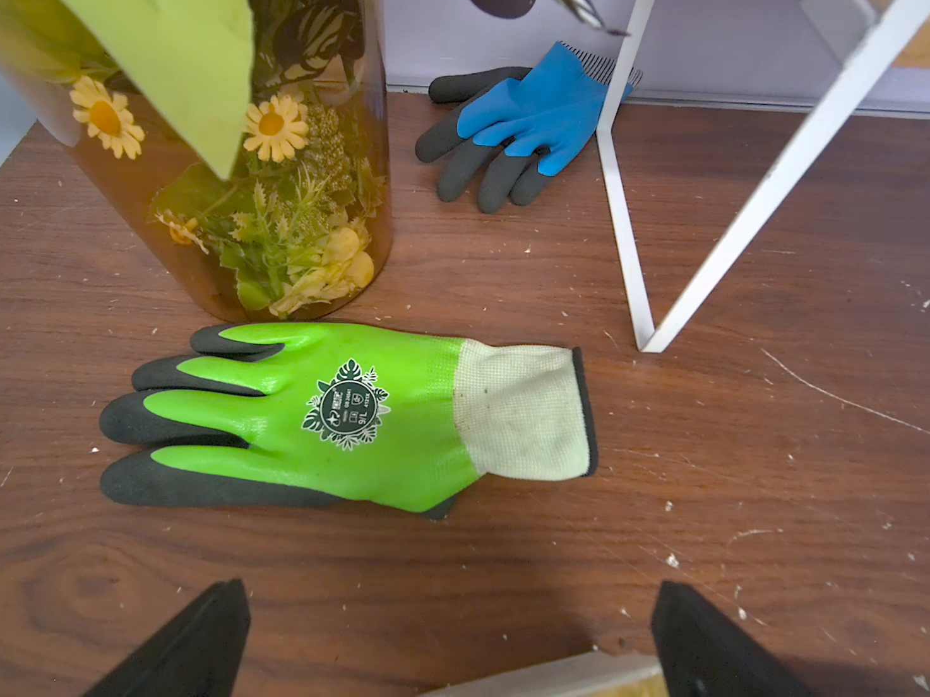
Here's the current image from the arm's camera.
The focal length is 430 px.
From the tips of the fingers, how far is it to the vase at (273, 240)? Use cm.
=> 16.8 cm
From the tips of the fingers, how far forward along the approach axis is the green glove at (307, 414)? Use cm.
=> 11.2 cm
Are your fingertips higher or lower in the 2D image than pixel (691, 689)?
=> higher
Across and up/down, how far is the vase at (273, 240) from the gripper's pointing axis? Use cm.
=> left 8.1 cm; up 3.6 cm
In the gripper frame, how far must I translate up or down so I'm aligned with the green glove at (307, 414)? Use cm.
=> down 3.7 cm
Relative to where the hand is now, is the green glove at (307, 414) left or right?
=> left
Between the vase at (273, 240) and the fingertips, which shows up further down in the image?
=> the fingertips
